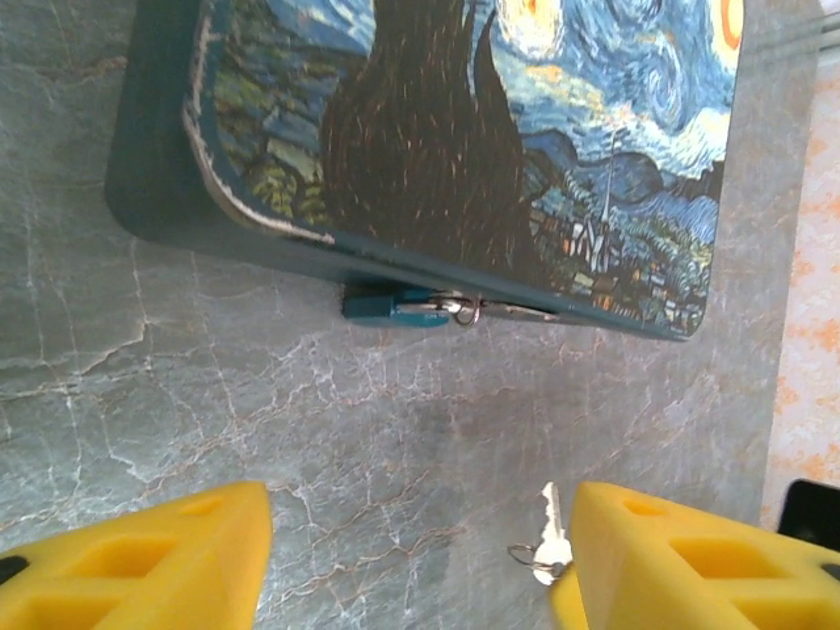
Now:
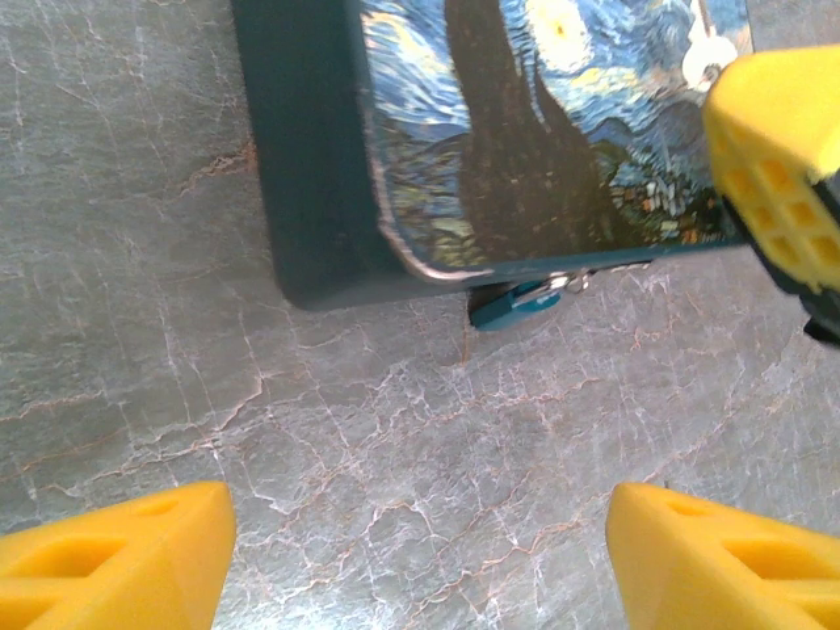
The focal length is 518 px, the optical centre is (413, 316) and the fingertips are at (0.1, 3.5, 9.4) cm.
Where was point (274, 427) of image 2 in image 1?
[151, 381]
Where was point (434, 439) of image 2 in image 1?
[334, 423]
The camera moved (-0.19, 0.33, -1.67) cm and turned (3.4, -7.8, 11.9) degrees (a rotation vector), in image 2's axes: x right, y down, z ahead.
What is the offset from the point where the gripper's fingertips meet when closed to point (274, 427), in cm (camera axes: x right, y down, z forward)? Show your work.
Same point in image 1: (151, 381)
Lens distortion: small
Without the rotation = (151, 381) rotated by (-3.4, 7.8, -11.9) degrees = (252, 451)
Parallax in y = 451 - 427 = 24 px
Pixels from centre = 451 - 316 = 135 px
Depth = (focal length × move down - pixels from centre × move ahead) / parallax = (518 × 0.33 - 135 × (-1.67)) / 24 = (170.94 - (-225.45)) / 24 = 396.39 / 24 = 16.5 cm
Right of the camera = (x - centre x) × depth / focal length = (274 - 413) × 16.5 / 518 = -4.4 cm
Down from the camera = (y - centre y) × depth / focal length = (427 - 316) × 16.5 / 518 = 3.5 cm
From the fingertips = (right, down, depth) - fingertips = (-4.4, 3.5, 16.5) - (0.1, 3.5, 9.4) = (-4.5, 0.0, 7.1) cm
Between the fingers? no
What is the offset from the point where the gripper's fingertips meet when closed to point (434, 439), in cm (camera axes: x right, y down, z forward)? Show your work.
Same point in image 1: (334, 423)
Lens distortion: small
Without the rotation = (334, 423) rotated by (-3.4, 7.8, -11.9) degrees = (431, 461)
Parallax in y = 461 - 439 = 22 px
Pixels from centre = 461 - 316 = 145 px
Depth = (focal length × move down - pixels from centre × move ahead) / parallax = (518 × 0.33 - 145 × (-1.67)) / 22 = (170.94 - (-242.15)) / 22 = 413.09 / 22 = 18.8 cm
Right of the camera = (x - centre x) × depth / focal length = (434 - 413) × 18.8 / 518 = 0.8 cm
Down from the camera = (y - centre y) × depth / focal length = (439 - 316) × 18.8 / 518 = 4.5 cm
From the fingertips = (right, down, depth) - fingertips = (0.8, 4.5, 18.8) - (0.1, 3.5, 9.4) = (0.7, 1.0, 9.4) cm
Between the fingers? no
